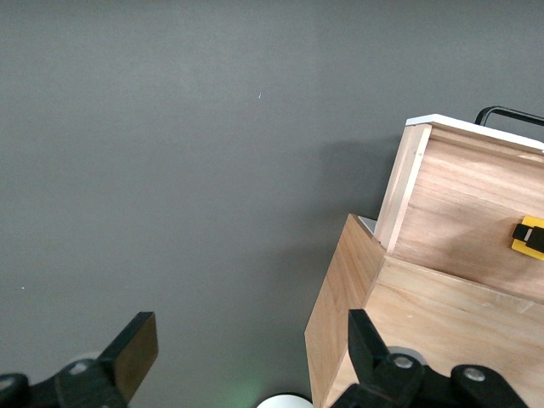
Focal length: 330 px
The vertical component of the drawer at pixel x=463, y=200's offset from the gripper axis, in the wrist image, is 47 mm up.
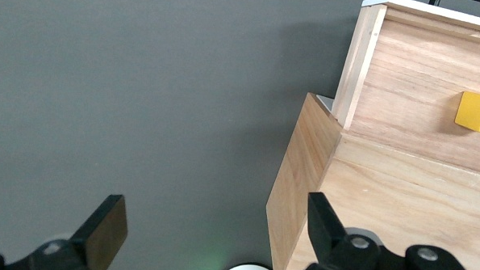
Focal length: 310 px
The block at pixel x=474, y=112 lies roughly 422 mm from the fingertips.
